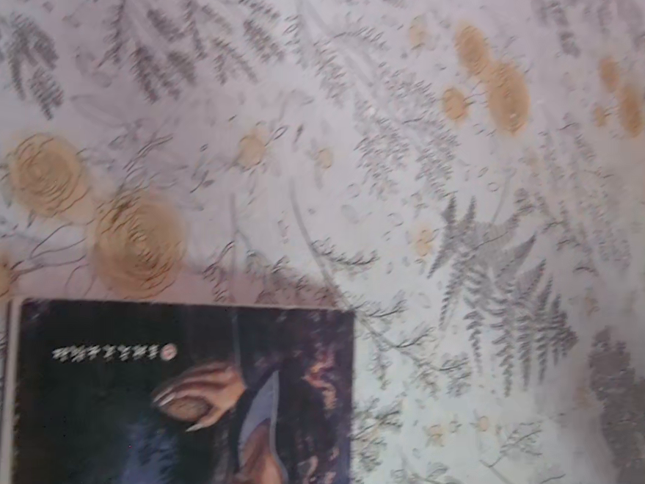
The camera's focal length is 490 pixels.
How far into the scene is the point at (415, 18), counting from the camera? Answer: That's 11.6 inches.
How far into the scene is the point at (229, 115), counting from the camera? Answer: That's 8.3 inches.
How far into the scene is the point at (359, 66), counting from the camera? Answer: That's 10.4 inches.
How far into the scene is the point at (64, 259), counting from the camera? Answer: That's 6.3 inches.
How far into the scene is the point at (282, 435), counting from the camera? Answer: That's 8.0 inches.
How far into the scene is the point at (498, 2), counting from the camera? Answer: That's 13.8 inches.
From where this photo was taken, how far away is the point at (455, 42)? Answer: Somewhere near 12.5 inches.
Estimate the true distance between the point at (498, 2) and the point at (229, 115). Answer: About 8.9 inches, straight-line.
